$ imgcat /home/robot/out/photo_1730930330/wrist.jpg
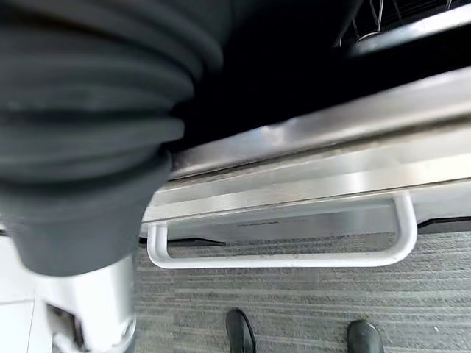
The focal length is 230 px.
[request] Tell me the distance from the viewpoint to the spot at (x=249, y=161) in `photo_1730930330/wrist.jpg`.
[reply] Somewhere near 3.9 in.
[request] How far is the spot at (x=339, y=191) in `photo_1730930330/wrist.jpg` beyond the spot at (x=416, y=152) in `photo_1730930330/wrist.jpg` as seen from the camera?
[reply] The spot at (x=339, y=191) in `photo_1730930330/wrist.jpg` is farther by 1.5 in.
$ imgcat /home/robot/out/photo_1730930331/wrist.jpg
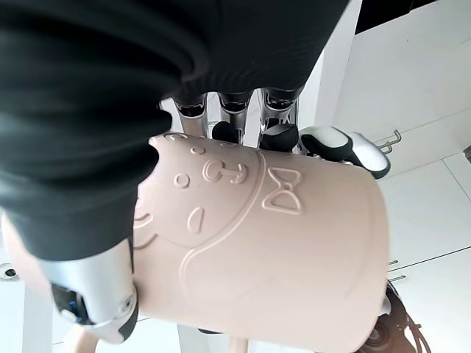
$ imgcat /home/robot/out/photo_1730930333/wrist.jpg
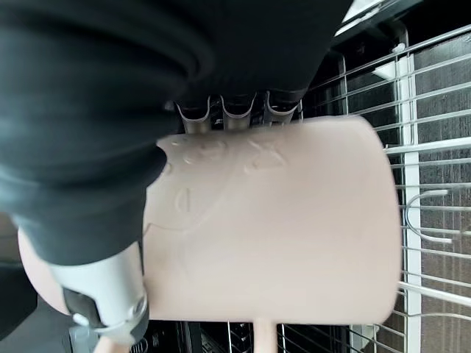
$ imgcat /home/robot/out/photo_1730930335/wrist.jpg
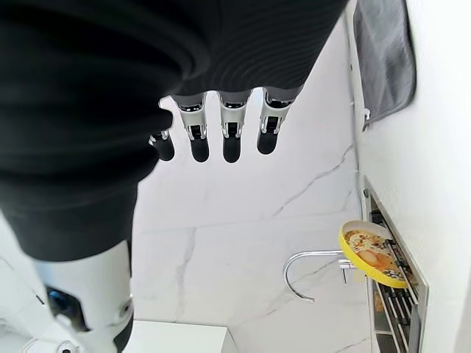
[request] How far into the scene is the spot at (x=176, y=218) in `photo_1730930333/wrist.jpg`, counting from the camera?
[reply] 3.6 in or so.
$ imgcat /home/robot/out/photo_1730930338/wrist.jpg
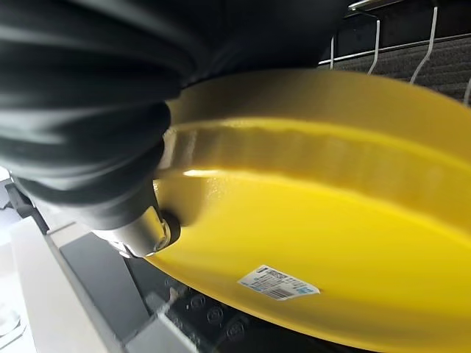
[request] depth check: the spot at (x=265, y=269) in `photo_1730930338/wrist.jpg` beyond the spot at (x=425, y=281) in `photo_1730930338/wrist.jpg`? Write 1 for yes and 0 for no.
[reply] 1
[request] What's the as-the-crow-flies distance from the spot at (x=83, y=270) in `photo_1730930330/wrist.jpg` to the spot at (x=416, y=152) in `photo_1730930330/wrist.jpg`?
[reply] approx 4.7 in
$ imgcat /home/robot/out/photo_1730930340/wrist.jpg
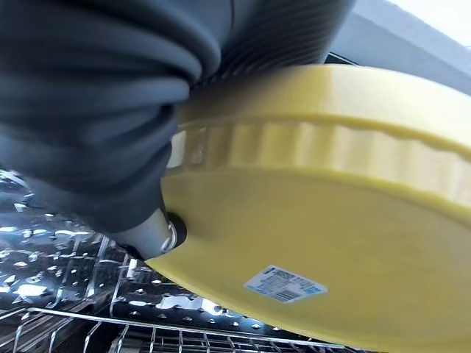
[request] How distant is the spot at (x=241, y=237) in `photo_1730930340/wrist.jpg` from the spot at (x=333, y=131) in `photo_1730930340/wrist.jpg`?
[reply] approx 3.1 in
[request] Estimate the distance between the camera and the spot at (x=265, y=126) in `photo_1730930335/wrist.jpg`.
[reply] It's about 6.5 in away.
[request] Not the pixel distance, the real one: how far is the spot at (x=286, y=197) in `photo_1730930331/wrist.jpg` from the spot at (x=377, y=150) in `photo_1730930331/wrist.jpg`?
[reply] roughly 3.5 in
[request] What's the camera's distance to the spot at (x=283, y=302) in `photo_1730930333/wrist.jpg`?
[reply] Roughly 3.6 in.
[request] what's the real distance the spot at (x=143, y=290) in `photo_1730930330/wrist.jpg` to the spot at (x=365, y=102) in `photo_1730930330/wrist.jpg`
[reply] That's roughly 36.7 in.
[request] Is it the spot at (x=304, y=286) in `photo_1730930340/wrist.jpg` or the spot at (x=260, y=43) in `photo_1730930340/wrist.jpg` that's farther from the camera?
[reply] The spot at (x=304, y=286) in `photo_1730930340/wrist.jpg` sits farther back.
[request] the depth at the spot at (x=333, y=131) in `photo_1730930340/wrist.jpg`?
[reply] Around 2.4 in.
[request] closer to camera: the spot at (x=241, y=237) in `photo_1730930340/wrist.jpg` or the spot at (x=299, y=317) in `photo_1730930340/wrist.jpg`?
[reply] The closer one is the spot at (x=241, y=237) in `photo_1730930340/wrist.jpg`.
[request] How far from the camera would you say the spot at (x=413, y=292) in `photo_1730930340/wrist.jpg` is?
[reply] It's 4.6 in away.
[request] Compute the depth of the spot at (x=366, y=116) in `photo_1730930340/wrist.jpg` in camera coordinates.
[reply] Depth: 2.3 in.
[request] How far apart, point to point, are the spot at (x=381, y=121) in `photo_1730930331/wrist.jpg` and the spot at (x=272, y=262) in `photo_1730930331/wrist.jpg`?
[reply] The distance is about 27.8 in.
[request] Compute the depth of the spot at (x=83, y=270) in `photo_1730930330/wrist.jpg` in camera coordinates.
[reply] 2.6 in.
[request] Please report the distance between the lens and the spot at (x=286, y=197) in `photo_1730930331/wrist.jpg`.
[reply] 3.9 in.
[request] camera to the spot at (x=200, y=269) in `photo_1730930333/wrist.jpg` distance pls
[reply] 3.5 in from the camera.
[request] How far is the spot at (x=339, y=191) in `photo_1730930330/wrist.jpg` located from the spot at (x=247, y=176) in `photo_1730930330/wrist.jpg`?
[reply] 2.1 in or so.
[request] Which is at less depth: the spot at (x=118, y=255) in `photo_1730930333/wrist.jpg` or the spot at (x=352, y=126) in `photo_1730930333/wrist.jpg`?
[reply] The spot at (x=118, y=255) in `photo_1730930333/wrist.jpg`.
